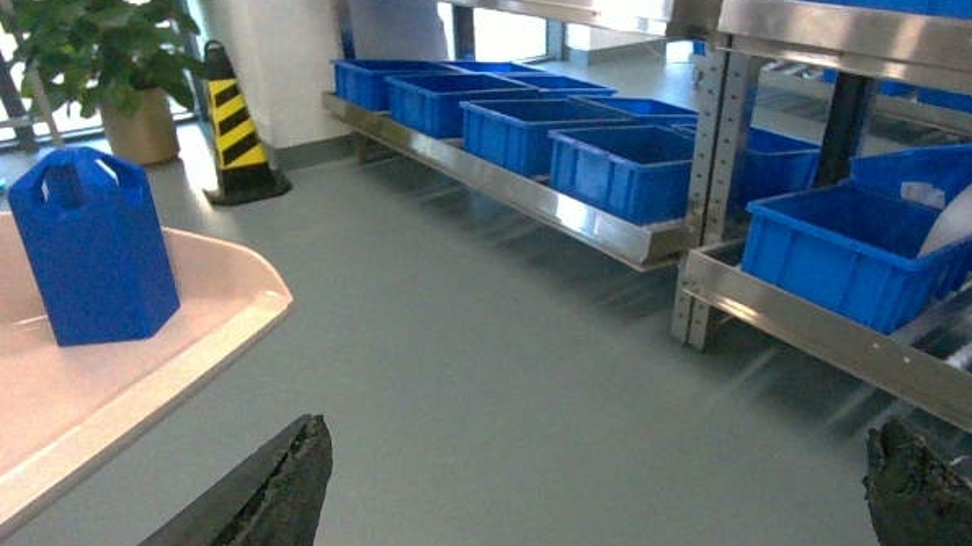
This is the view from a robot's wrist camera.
The approach depth from the fingertips to the tray located at column 100, row 360 is about 155 mm.
The left/right gap between the gripper fingers and the tray located at column 100, row 360 measures 206 mm left.
